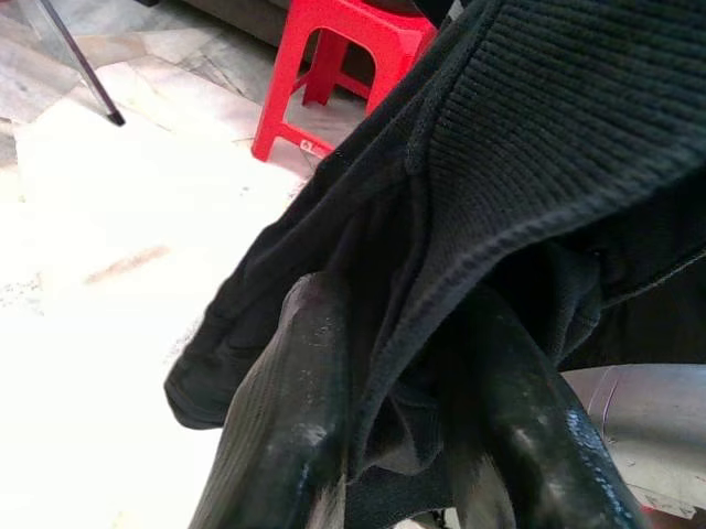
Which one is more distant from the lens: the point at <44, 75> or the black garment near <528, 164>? the point at <44, 75>
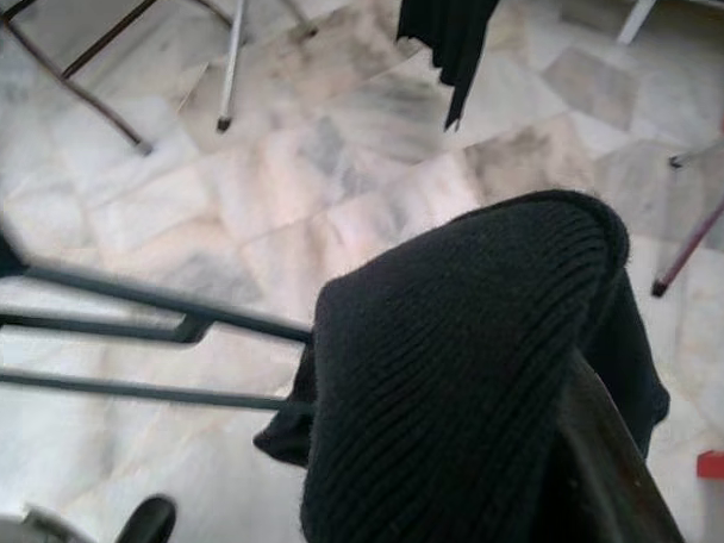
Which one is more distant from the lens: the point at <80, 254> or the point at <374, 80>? the point at <374, 80>
